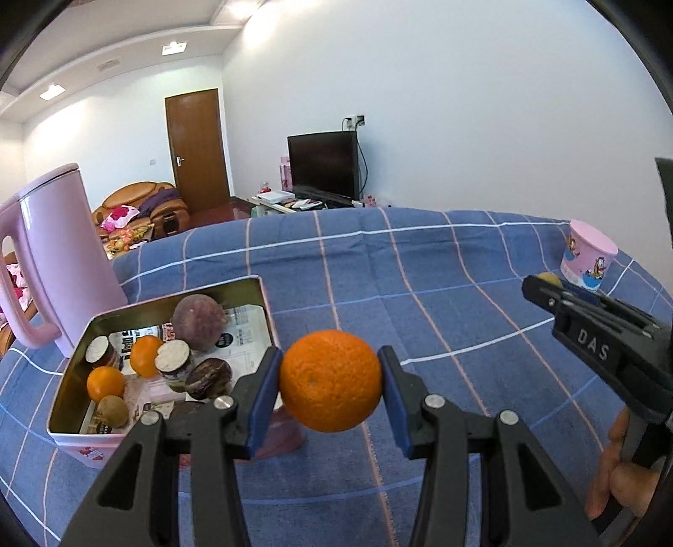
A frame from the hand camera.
Q: How much farther into the scene does the spot at pixel (327, 283) lie than the spot at pixel (446, 393)?
A: Approximately 4.7 inches
Q: Judging by depth only, is the spot at pixel (223, 104) nearer to the viewer than the spot at pixel (366, 472)?
A: Nope
Q: Which is further off, the spot at pixel (297, 185) or the spot at pixel (200, 101)?
A: The spot at pixel (200, 101)
Q: Compute the depth of the spot at pixel (507, 406) in camera coordinates.
A: Approximately 5.7 inches
